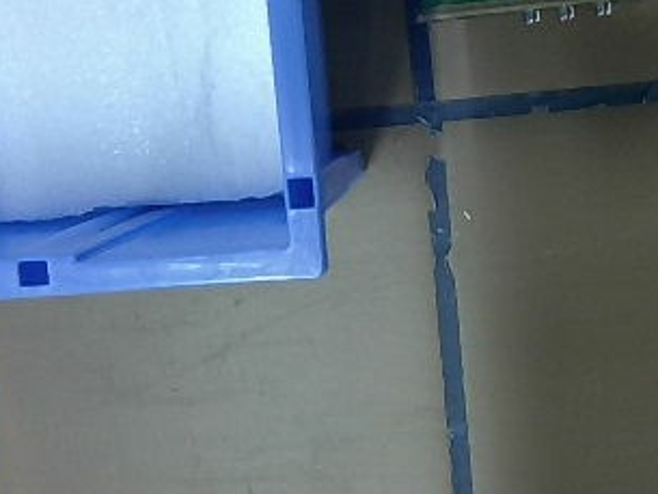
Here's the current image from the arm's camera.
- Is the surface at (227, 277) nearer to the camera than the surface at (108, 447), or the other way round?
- the surface at (227, 277)
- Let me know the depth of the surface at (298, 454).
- 19.8 in
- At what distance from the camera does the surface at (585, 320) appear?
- 18.7 in
